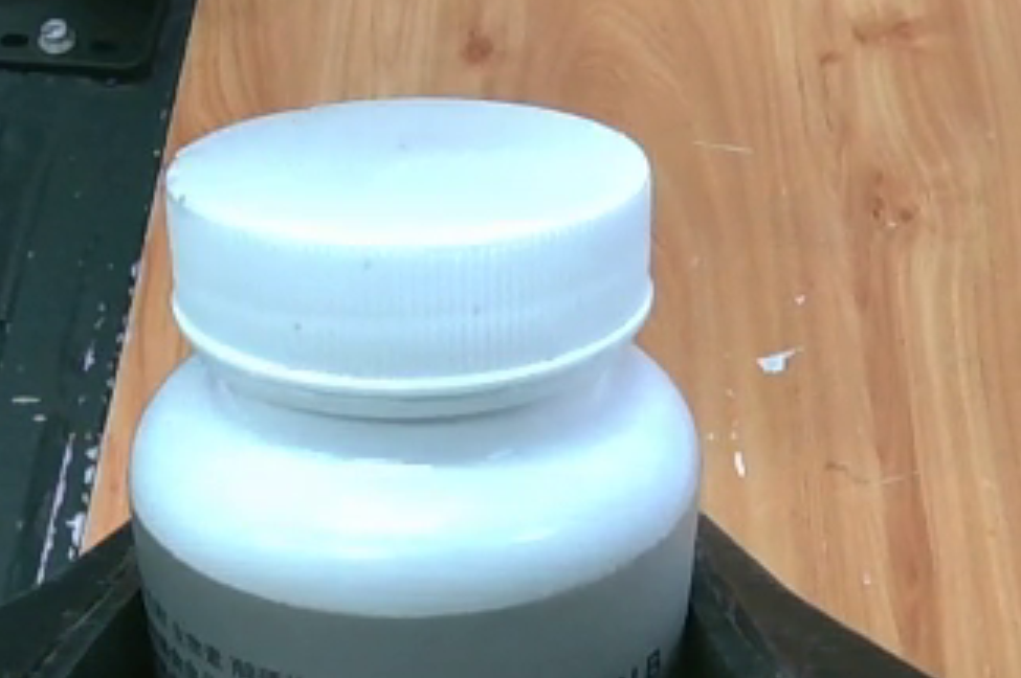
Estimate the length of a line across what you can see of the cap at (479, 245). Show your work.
Real size ≈ 3.5 cm
Endpoints: (175, 254), (649, 241)
Size in the image = √((649 - 175)² + (254 - 241)²) = 474 px
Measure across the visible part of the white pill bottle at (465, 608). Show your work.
Real size ≈ 4.4 cm
Endpoints: (152, 608), (683, 608)
Size in the image = 683 - 152 = 531 px
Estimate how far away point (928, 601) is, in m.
0.388
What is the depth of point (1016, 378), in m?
0.427
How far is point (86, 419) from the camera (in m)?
0.407
